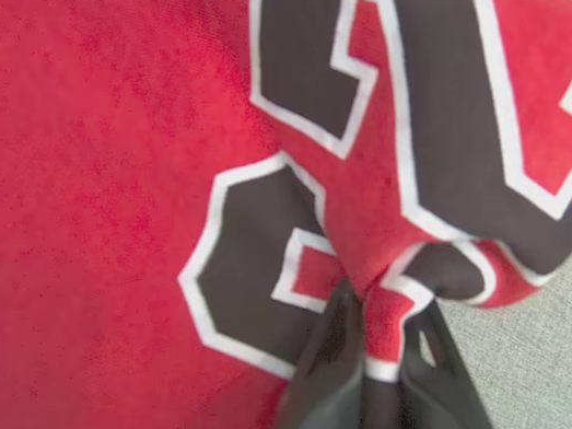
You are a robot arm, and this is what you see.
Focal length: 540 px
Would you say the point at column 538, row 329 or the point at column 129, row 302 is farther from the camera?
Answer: The point at column 538, row 329
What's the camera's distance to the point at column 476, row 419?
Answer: 6.8 cm
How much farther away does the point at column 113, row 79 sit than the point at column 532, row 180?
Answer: 3.4 cm
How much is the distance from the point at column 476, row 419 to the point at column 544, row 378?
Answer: 19.3 cm
